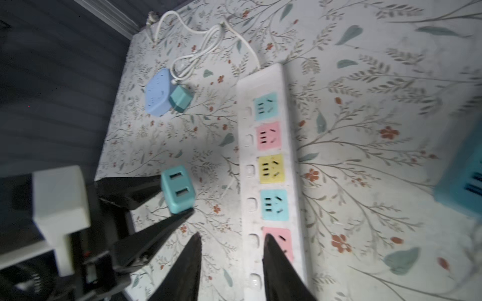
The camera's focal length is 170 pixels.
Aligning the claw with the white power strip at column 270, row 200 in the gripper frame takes 0.050 m right and 0.066 m down.
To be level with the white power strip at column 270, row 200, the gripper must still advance 0.101 m.
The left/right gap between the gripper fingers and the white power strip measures 0.050 m right.
